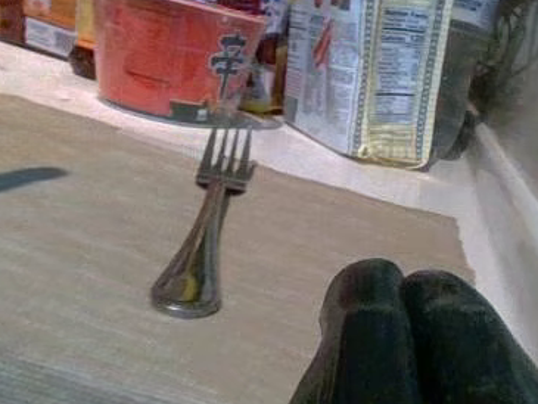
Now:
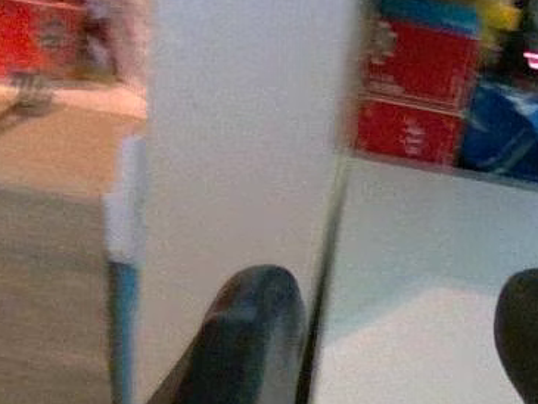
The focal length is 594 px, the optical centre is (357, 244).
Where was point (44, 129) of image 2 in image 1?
[268, 229]
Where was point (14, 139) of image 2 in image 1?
[244, 266]
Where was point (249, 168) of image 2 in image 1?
out of view
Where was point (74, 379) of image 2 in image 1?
out of view
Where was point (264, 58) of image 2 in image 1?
out of view
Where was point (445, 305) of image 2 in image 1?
out of view
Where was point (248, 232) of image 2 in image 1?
out of view
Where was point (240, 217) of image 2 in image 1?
out of view
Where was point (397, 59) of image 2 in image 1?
out of view
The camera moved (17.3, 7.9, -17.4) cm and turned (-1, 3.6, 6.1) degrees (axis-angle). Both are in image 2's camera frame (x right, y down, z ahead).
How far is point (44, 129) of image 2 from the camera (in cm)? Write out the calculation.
Same point in image 1: (268, 229)
Lens distortion: small
Without the rotation = (268, 229) rotated by (1, -3.6, -6.1) degrees = (228, 230)
Shift in x = 228 - 44 = 184 px
Pixels from centre = 228 - 357 = -129 px
Depth = (focal length × move right - pixels from centre × move ahead) / shift = (594 × 17.3 - (-129) × (-17.4)) / 184 = (10276.2 - 2244.6) / 184 = 8031.6 / 184 = 43.6 cm
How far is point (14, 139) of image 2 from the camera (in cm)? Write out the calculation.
Same point in image 1: (244, 266)
Lens distortion: small
Without the rotation = (244, 266) rotated by (1, -3.6, -6.1) degrees = (207, 270)
Shift in x = 207 - 14 = 193 px
Pixels from centre = 207 - 357 = -150 px
Depth = (focal length × move right - pixels from centre × move ahead) / shift = (594 × 17.3 - (-150) × (-17.4)) / 193 = (10276.2 - 2610) / 193 = 7666.2 / 193 = 39.7 cm
